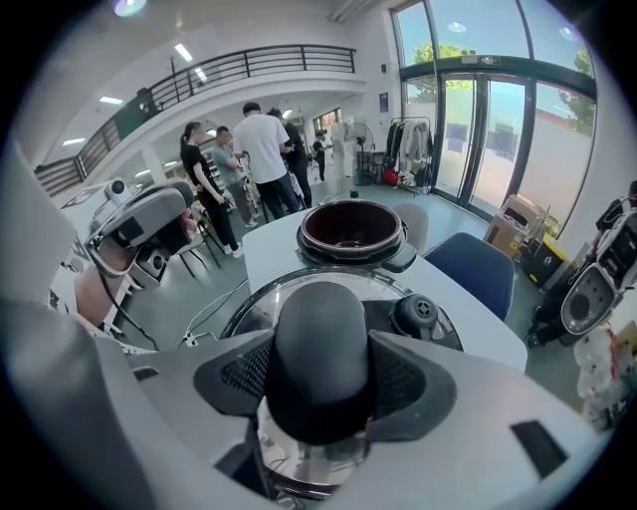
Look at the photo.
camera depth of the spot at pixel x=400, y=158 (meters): 2.82
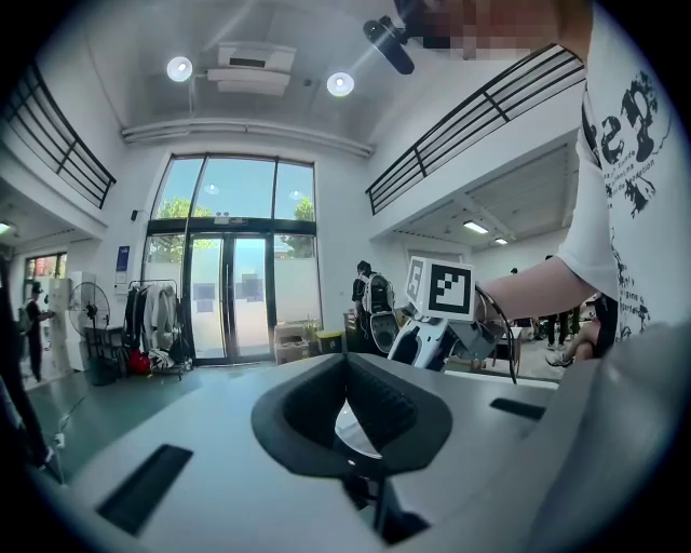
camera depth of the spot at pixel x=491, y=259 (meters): 5.17
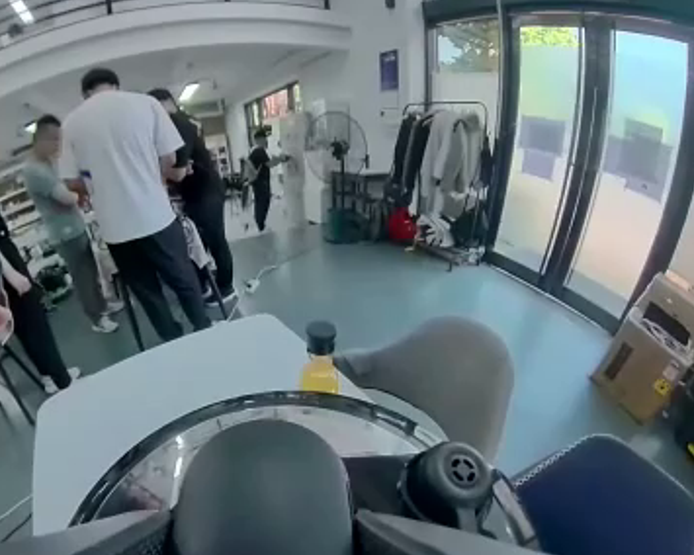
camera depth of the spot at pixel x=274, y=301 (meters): 2.60
